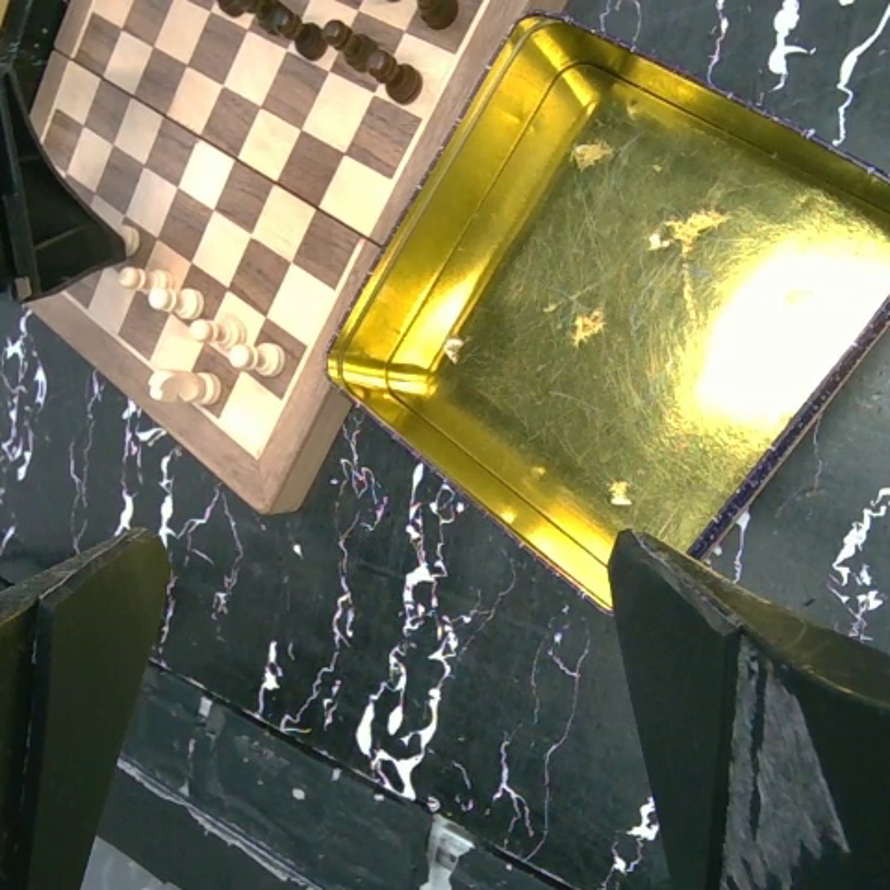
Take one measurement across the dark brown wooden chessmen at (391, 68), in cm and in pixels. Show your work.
Real size ~ 2.6 cm
Edges: (375, 50), (415, 97)
Size in pixels = sqrt((415 - 375)**2 + (97 - 50)**2) = 62 px
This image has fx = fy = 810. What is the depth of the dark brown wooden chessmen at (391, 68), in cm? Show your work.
Depth = focal length * real size / size in pixels = 810 * 2.6 / 62 = 34.0 cm
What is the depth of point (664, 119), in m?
0.322
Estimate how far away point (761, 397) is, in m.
0.306
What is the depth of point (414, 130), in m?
0.357
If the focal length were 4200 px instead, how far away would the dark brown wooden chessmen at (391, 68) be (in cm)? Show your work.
Depth = focal length * real size / size in pixels = 4200 * 2.6 / 62 = 176.1 cm
